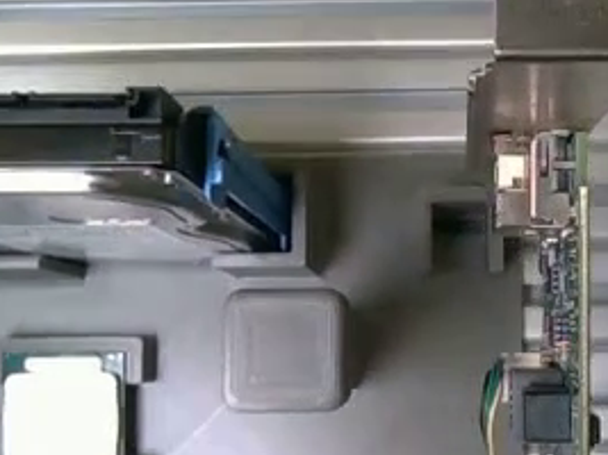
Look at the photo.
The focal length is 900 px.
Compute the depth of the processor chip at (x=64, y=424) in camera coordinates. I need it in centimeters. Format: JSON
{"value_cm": 34.6}
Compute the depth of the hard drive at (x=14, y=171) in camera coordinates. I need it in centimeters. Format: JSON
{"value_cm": 21.9}
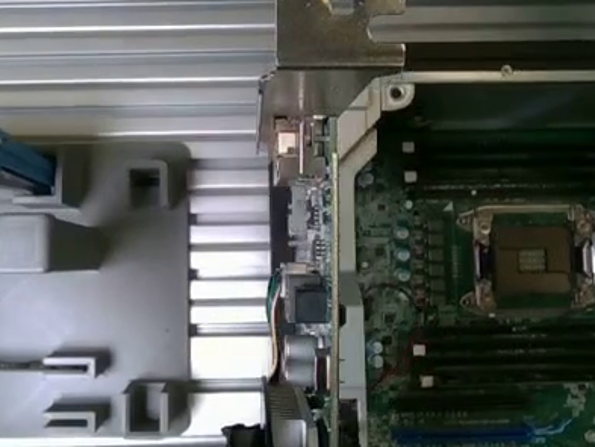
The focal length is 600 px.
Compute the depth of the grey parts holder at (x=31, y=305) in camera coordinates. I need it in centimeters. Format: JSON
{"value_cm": 40.8}
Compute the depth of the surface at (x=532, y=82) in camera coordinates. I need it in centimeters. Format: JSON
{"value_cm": 28.3}
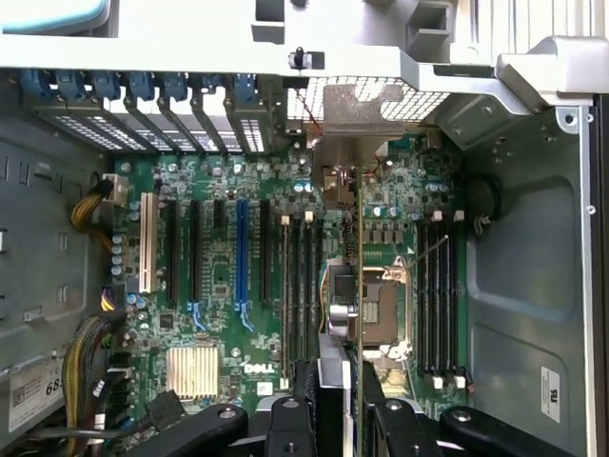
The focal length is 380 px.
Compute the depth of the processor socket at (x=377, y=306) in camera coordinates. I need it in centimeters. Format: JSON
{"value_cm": 34.2}
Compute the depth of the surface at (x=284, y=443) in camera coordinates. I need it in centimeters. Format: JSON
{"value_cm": 8.1}
